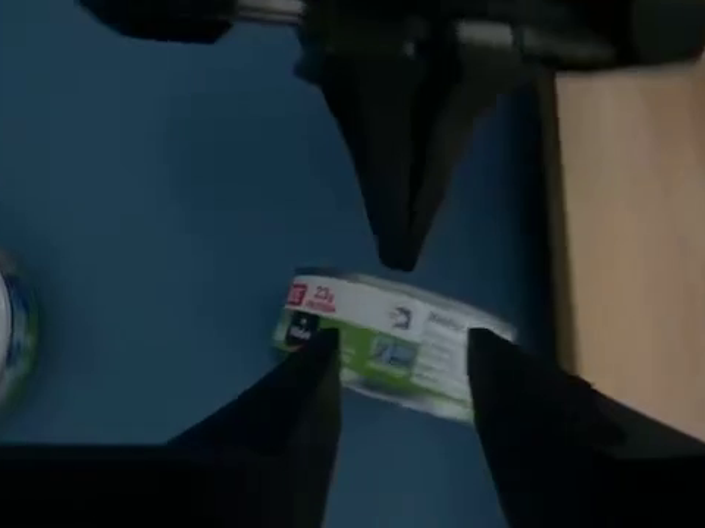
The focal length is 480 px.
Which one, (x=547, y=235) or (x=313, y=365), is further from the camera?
(x=547, y=235)

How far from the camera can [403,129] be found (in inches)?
5.87

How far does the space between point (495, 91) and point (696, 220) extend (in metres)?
0.155

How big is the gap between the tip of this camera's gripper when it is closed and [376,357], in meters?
0.027

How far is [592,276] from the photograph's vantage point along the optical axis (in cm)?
20.8

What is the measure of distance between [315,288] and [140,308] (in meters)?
0.090

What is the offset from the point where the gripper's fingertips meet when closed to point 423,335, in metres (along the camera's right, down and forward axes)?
(0.008, 0.001, 0.027)

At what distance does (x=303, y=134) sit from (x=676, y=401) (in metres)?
0.209

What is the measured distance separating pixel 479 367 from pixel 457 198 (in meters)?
0.162

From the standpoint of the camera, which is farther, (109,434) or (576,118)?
(576,118)

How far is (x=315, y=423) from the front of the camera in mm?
73

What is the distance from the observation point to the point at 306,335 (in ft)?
0.475

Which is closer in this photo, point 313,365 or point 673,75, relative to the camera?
point 313,365

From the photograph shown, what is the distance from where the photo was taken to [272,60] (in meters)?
0.229

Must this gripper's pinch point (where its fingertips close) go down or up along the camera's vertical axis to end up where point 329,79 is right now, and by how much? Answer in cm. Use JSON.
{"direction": "up", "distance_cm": 7.7}

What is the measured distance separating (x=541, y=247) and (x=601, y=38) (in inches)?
4.79

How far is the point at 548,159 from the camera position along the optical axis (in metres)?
0.224

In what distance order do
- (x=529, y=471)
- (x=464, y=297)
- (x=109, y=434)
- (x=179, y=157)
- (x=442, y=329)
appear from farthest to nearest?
(x=464, y=297), (x=179, y=157), (x=109, y=434), (x=442, y=329), (x=529, y=471)

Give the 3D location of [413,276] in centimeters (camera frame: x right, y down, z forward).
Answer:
(2.9, 0.6, 23.1)

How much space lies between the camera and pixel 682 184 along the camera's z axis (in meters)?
0.233

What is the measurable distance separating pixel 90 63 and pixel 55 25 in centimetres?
2.1

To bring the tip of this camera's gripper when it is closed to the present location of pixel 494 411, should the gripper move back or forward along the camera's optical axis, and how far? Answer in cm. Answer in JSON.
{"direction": "back", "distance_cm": 2.1}

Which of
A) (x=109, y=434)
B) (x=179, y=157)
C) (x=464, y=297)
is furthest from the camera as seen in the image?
(x=464, y=297)

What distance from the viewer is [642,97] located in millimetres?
235

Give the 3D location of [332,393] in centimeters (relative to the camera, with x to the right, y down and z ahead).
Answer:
(-0.4, 2.3, 8.6)

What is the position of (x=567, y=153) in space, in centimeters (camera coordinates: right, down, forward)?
(9.8, -5.0, 21.6)

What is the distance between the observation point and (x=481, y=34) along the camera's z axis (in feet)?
0.465
